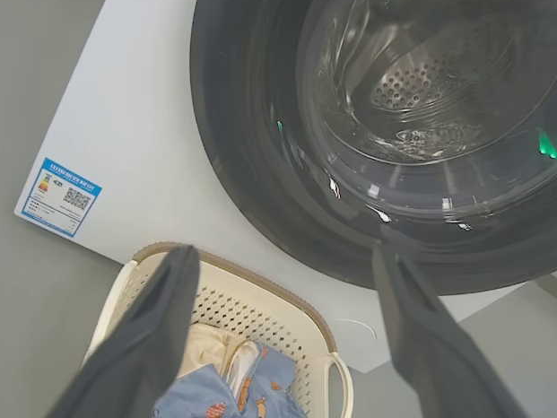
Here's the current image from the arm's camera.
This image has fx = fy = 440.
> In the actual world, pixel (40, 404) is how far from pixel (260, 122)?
They're about 365 millimetres apart.
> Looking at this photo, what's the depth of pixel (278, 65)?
I'd estimate 393 millimetres.
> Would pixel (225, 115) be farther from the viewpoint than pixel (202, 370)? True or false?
false
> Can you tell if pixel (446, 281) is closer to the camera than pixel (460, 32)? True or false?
false
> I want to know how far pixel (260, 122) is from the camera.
420 millimetres, roughly.
